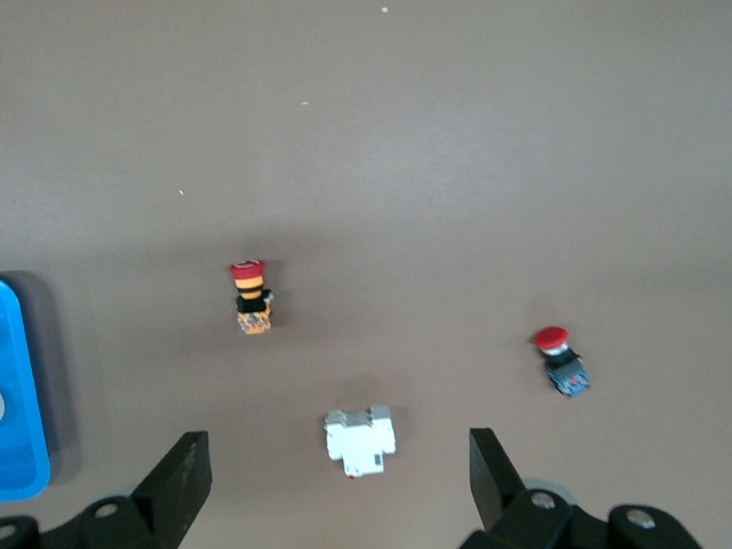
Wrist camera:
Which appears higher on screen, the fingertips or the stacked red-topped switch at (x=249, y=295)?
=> The stacked red-topped switch at (x=249, y=295).
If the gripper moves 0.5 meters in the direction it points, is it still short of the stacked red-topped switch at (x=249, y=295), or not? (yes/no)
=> No.
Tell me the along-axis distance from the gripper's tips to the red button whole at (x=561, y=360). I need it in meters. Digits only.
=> 0.336
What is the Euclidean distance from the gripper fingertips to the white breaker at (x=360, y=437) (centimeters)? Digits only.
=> 36.6
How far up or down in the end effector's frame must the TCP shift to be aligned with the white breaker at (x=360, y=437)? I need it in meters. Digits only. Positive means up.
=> -0.164
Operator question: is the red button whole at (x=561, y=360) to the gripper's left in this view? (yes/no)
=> No.
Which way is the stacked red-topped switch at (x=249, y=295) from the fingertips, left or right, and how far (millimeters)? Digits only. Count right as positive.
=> -115
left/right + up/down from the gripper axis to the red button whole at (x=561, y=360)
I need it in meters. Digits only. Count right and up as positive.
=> (0.237, -0.077)
